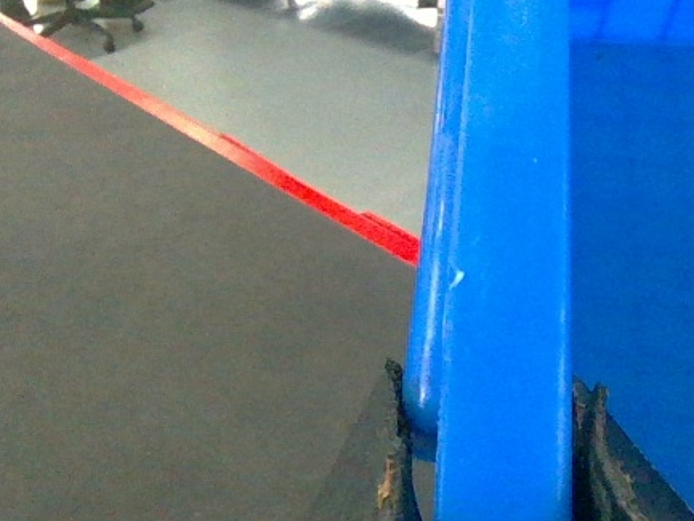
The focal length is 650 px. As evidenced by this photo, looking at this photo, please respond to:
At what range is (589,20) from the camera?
10.11 inches

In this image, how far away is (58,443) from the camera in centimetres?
45.8

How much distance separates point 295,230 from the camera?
0.655 metres

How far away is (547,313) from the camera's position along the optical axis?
3.05 inches

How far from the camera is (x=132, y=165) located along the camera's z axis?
0.789m

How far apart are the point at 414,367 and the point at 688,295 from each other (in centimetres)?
18.9

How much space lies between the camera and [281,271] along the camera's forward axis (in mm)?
602

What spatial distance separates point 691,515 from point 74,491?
0.430m

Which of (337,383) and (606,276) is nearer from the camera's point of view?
(606,276)

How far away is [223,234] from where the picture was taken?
65.7 centimetres

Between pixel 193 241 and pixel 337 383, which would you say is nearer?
pixel 337 383

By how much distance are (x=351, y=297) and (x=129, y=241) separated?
0.242 metres

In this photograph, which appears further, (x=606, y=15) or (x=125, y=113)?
(x=125, y=113)

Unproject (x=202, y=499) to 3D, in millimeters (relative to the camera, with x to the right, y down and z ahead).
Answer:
(-87, 147, 414)

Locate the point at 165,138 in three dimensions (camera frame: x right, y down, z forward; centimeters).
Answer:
(-22.3, -15.3, 83.8)

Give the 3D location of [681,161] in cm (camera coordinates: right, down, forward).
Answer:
(13.9, -4.2, 25.4)

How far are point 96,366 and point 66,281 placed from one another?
5.03 inches

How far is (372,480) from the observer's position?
0.075 meters

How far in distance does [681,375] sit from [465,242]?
179 millimetres

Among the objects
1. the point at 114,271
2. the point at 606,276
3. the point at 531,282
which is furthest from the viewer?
the point at 114,271

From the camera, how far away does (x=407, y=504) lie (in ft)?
0.259

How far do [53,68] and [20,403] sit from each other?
2.327 ft

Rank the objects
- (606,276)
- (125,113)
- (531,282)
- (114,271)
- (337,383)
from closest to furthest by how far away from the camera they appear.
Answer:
1. (531,282)
2. (606,276)
3. (337,383)
4. (114,271)
5. (125,113)
